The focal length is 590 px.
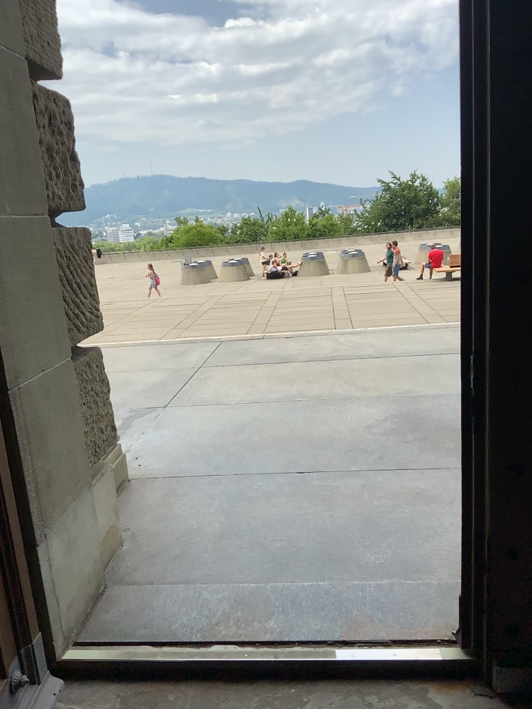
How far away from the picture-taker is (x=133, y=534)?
275 centimetres

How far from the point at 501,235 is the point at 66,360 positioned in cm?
152

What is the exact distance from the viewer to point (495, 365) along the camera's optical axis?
1545mm

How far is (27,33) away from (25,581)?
180 cm

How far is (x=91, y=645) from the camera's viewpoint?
6.63 feet

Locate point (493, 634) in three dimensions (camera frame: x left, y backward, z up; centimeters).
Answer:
(-67, -174, -83)

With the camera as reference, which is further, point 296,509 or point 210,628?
point 296,509

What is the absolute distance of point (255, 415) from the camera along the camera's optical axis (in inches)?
175

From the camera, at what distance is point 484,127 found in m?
1.42

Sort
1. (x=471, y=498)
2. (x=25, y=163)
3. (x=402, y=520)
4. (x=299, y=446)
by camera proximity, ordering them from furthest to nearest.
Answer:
(x=299, y=446), (x=402, y=520), (x=25, y=163), (x=471, y=498)

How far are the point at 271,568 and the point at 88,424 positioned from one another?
3.12ft

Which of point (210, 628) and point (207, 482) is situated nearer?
point (210, 628)

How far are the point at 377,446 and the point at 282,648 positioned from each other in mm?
1843

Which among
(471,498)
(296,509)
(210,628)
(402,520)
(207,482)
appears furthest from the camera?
(207,482)

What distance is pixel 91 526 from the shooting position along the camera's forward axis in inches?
92.3

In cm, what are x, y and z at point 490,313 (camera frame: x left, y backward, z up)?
(-57, -152, 10)

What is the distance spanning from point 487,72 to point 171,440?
3094 mm

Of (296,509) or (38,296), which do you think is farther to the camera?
(296,509)

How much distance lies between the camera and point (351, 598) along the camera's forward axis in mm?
2180

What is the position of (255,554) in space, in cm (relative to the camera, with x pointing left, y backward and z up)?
(5, -254, -87)

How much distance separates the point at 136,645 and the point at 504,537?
126 centimetres

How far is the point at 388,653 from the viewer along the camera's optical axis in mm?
1896

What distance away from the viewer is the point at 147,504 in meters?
3.06
